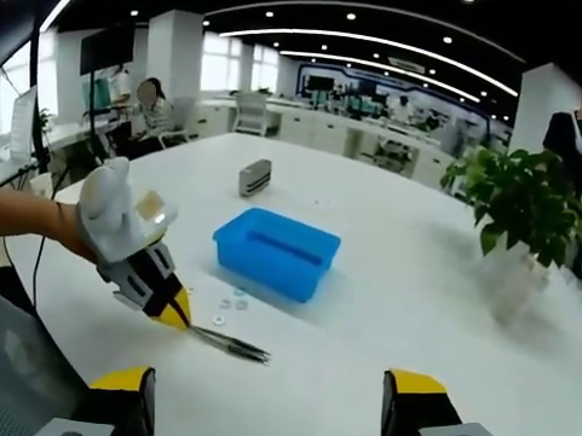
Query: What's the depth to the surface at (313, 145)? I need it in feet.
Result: Depth: 9.0 feet.
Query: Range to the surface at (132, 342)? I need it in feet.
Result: 0.8 feet, roughly.
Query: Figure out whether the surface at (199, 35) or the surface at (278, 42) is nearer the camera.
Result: That's the surface at (199, 35).
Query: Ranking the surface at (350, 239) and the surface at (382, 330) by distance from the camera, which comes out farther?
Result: That's the surface at (350, 239).
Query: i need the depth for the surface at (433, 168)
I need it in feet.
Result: Looks like 7.5 feet.
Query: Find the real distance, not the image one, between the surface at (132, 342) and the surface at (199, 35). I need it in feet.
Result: Roughly 15.6 feet.
